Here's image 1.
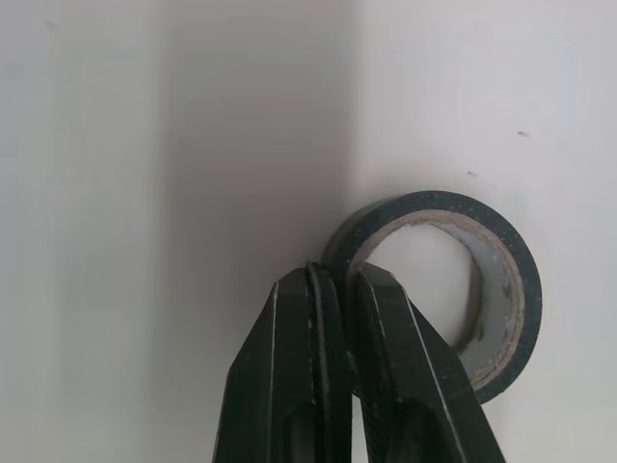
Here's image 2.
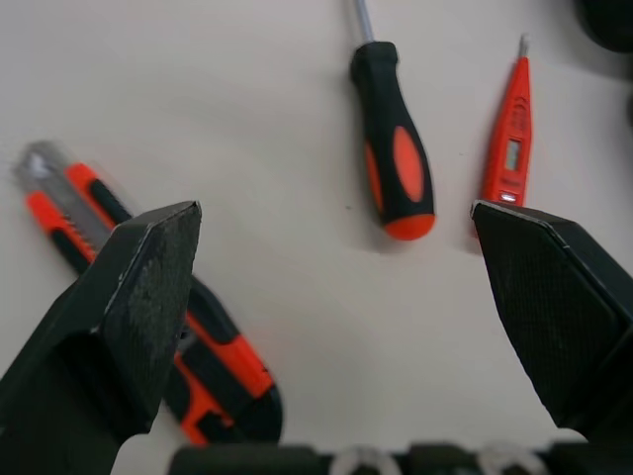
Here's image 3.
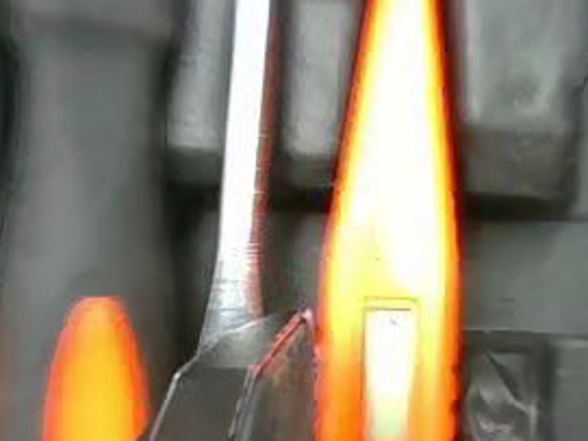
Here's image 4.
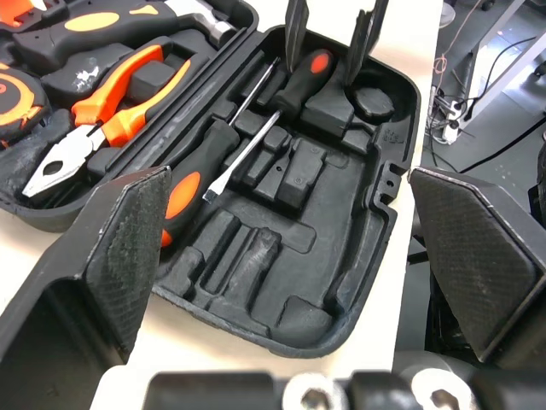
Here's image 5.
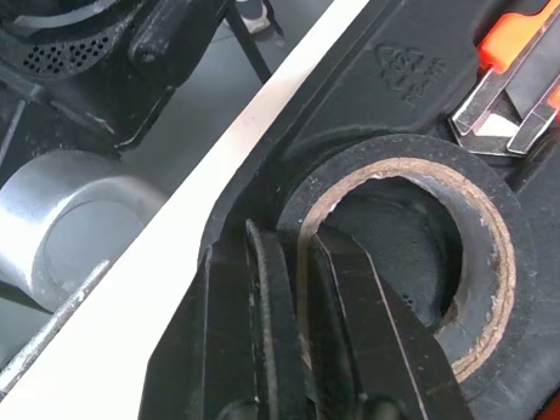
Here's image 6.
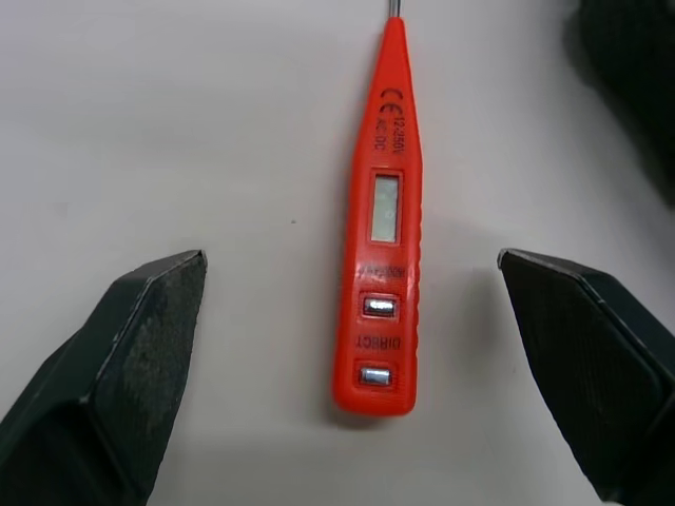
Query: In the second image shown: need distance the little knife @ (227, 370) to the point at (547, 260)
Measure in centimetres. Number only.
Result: 11.7
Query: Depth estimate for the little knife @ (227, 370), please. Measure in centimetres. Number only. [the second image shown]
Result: 14.6
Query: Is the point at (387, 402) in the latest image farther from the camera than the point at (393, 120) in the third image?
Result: no
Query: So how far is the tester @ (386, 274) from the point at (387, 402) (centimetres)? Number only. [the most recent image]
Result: 2.6
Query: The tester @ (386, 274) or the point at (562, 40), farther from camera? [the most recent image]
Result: point at (562, 40)
